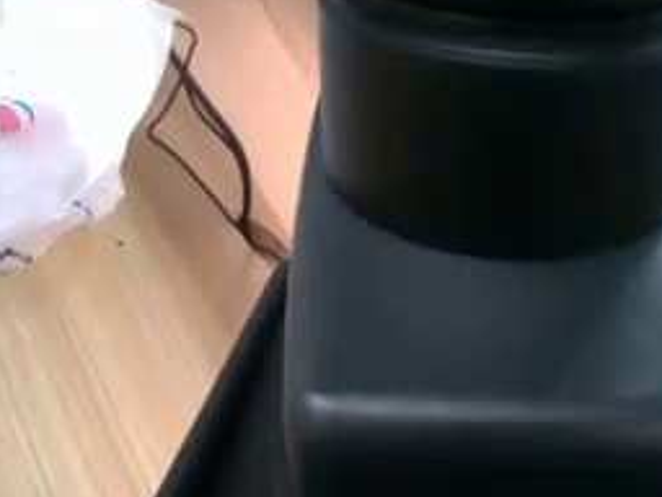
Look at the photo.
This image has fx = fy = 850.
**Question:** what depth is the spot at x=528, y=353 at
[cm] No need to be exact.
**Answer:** 6 cm

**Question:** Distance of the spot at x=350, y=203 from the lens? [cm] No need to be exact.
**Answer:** 7 cm

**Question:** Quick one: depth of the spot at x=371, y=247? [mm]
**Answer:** 71 mm

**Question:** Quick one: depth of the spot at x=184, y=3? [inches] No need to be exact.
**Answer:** 27 in

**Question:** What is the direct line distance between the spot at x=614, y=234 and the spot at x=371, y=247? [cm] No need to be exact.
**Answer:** 2 cm

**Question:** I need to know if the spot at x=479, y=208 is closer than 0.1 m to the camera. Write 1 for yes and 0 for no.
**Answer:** 1

